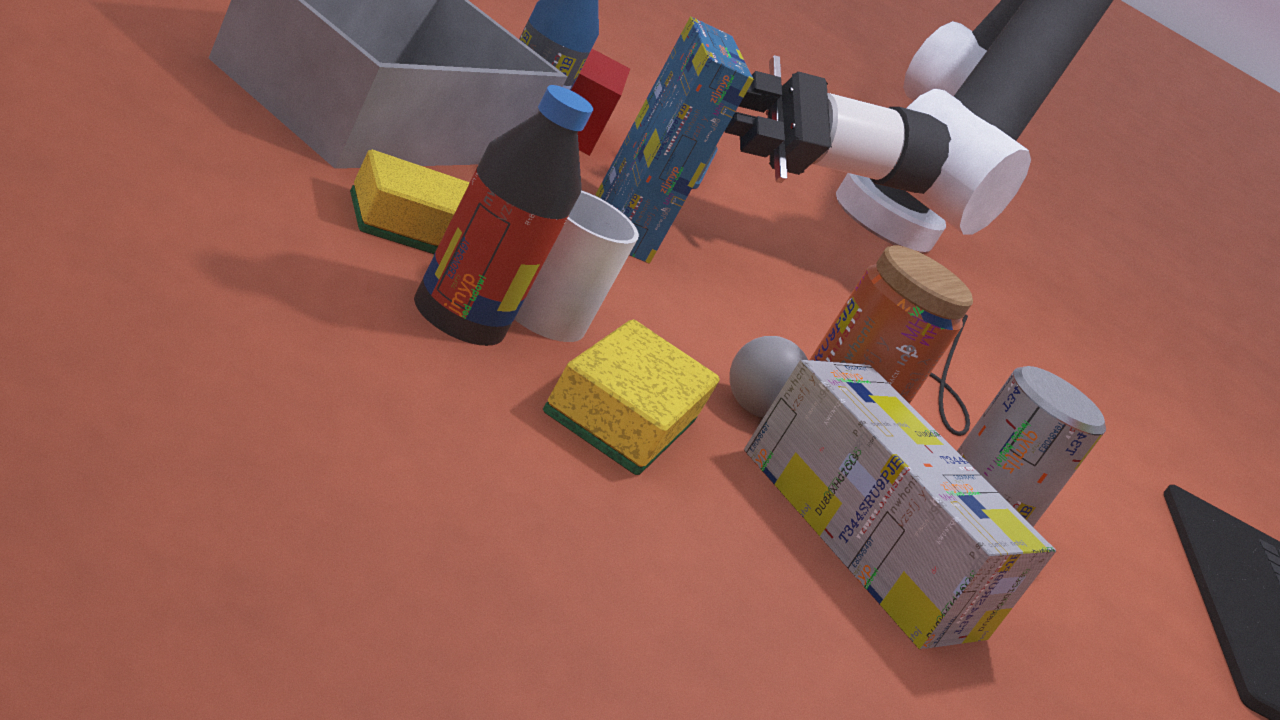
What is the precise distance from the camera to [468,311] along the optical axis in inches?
36.78

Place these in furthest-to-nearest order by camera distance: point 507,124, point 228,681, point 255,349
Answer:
point 507,124 → point 255,349 → point 228,681

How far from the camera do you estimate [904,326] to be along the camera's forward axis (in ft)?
3.348

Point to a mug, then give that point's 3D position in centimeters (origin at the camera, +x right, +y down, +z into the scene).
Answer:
[578, 270], at (-4.0, -5.8, 98.1)

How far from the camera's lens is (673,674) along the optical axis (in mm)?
761

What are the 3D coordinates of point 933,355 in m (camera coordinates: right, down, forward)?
(0.200, -0.003, 1.038)

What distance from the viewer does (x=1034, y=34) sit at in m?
1.371

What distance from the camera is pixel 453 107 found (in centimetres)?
112.3

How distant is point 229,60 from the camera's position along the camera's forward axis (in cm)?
110.6

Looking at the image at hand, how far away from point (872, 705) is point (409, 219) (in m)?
0.433

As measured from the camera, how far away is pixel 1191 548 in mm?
1223

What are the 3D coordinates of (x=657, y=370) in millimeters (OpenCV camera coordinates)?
(11, 7, 952)

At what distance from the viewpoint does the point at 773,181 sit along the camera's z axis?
1.538 m

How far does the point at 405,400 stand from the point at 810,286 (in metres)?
0.560

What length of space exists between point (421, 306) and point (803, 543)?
0.278 meters

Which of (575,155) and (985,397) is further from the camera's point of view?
(985,397)

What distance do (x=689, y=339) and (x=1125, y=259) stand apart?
3.547 feet
